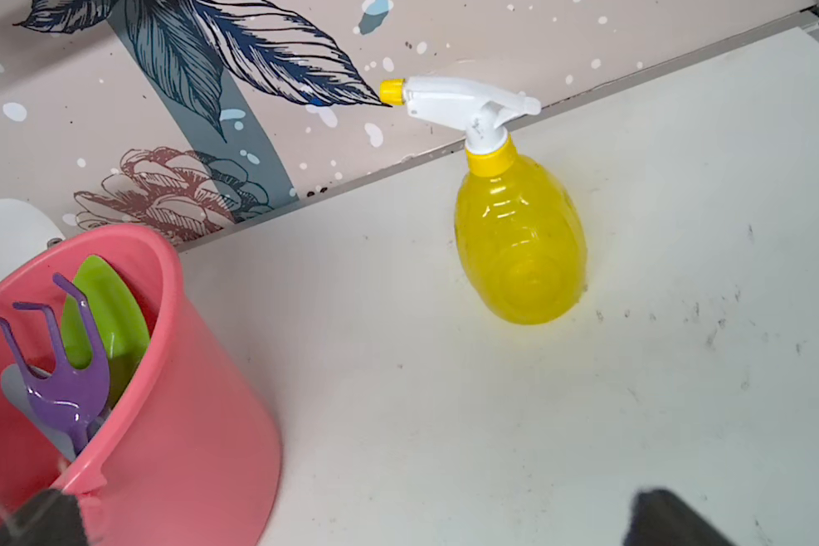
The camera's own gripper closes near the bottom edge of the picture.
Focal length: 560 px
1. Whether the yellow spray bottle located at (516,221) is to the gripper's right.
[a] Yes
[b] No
[a]
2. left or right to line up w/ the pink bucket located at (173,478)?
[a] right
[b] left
[b]
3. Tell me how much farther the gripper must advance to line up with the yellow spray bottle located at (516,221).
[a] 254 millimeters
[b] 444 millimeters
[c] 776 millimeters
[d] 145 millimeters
[a]
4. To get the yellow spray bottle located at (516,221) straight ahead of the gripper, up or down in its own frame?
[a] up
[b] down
[b]
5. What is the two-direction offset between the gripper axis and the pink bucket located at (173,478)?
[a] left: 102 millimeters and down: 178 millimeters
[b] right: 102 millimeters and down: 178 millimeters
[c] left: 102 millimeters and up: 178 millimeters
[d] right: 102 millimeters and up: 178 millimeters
[a]
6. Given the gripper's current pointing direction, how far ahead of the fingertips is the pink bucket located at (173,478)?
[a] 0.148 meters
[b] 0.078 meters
[a]
